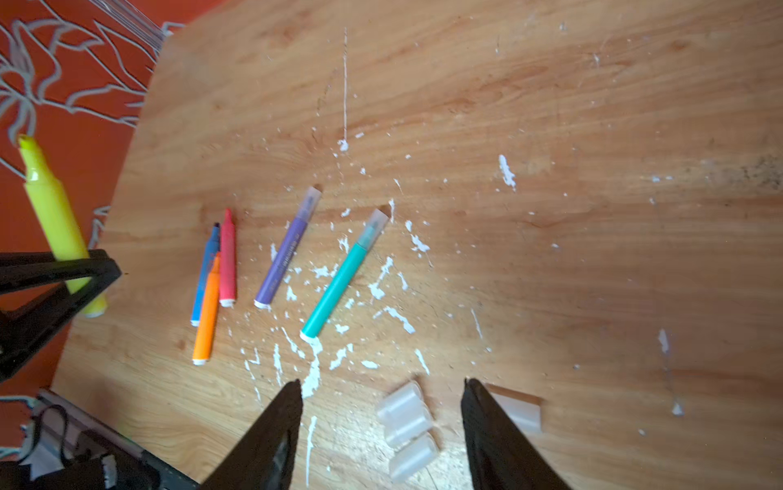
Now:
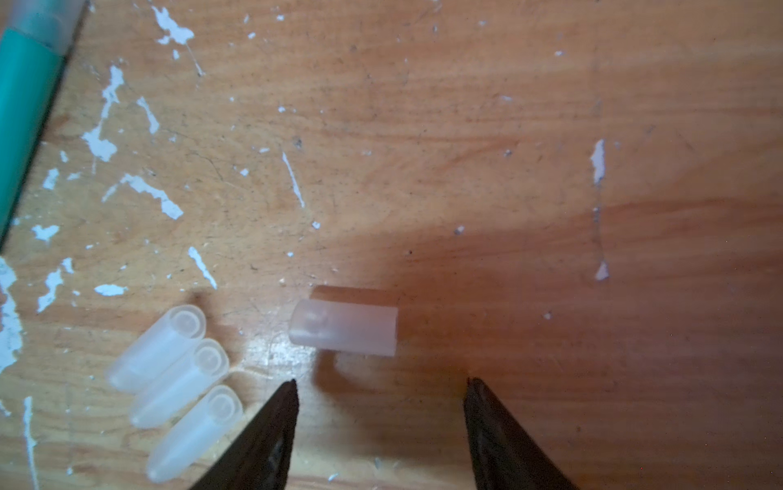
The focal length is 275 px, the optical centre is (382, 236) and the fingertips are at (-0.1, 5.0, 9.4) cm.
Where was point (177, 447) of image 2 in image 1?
[407, 463]
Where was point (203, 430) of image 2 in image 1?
[423, 455]
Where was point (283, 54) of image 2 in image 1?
[474, 262]
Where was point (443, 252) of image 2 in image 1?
[566, 379]
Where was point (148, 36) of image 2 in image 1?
[407, 246]
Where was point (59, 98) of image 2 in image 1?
[360, 267]
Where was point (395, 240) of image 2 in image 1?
[536, 365]
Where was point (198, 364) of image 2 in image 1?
[424, 415]
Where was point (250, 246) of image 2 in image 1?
[450, 354]
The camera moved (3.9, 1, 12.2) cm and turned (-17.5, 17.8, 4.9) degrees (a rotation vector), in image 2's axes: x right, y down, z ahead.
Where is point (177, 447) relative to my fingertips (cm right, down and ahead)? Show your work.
Same point in image 1: (407, 463)
Lens distortion: small
Corrected for the turn = (407, 463) rotated by (17.5, -17.8, -4.9) degrees = (336, 350)
Parallax in x = 336 − 177 = 159 px
Pixels from centre = 336 − 382 = -46 px
Depth = (focal length × move right − pixels from centre × move ahead) ÷ parallax = (275 × 3.9 − (-46) × 12.2) ÷ 159 = (1072.5 − (-561.2)) ÷ 159 = 1633.7 ÷ 159 = 10.3 cm
Right of the camera ≈ -7.7 cm
Down from the camera ≈ 7.4 cm
From the fingertips = (right, down, depth) − fingertips = (-7.7, 7.4, 10.3) − (-0.1, 5.0, 9.4) = (-7.6, 2.4, 0.9) cm
Is that point where the fingertips would close? no
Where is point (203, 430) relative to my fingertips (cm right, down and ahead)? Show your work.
Same point in image 1: (423, 455)
Lens distortion: small
Corrected for the turn = (423, 455) rotated by (17.5, -17.8, -4.9) degrees = (349, 341)
Parallax in x = 349 − 203 = 146 px
Pixels from centre = 349 − 382 = -33 px
Depth = (focal length × move right − pixels from centre × move ahead) ÷ parallax = (275 × 3.9 − (-33) × 12.2) ÷ 146 = (1072.5 − (-402.6)) ÷ 146 = 1475.1 ÷ 146 = 10.1 cm
Right of the camera ≈ -6.6 cm
Down from the camera ≈ 6.7 cm
From the fingertips = (right, down, depth) − fingertips = (-6.6, 6.7, 10.1) − (-0.1, 5.0, 9.4) = (-6.5, 1.7, 0.7) cm
Is that point where the fingertips would close? no
